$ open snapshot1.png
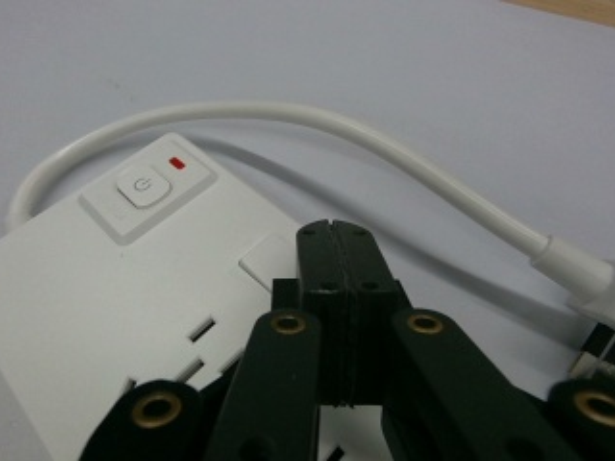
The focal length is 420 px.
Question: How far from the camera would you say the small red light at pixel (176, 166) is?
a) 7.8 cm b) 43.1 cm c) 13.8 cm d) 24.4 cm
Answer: c

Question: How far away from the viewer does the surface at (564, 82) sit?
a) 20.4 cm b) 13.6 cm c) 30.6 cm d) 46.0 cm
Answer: a

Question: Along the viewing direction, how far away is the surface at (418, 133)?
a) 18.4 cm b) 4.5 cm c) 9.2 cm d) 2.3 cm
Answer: a

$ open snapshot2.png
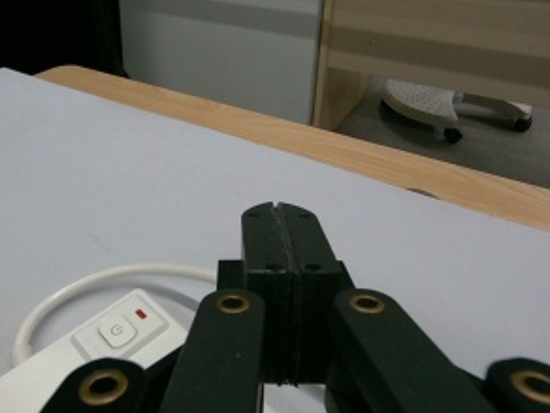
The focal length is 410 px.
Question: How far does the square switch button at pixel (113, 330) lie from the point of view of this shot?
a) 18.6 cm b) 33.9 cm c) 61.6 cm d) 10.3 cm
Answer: a

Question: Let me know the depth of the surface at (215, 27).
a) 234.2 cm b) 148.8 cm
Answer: b

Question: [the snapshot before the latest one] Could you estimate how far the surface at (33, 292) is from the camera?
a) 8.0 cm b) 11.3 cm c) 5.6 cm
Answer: b

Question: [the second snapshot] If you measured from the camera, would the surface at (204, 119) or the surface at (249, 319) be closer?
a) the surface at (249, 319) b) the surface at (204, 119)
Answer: a

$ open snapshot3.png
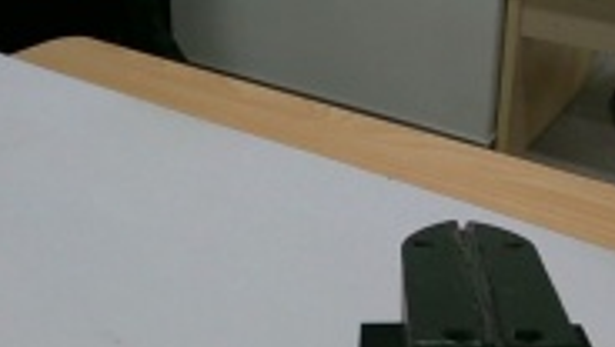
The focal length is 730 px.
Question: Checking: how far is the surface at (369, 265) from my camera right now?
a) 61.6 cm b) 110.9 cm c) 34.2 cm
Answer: c

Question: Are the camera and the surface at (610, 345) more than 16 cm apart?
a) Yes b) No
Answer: a

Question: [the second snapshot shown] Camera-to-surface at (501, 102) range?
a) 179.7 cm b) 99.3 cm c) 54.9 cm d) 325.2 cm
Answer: a

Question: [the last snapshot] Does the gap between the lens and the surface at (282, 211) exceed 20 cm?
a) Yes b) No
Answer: a

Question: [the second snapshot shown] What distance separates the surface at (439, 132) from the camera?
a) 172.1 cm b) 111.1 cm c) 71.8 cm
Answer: a

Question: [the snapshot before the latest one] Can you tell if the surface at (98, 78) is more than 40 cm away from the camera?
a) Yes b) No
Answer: a

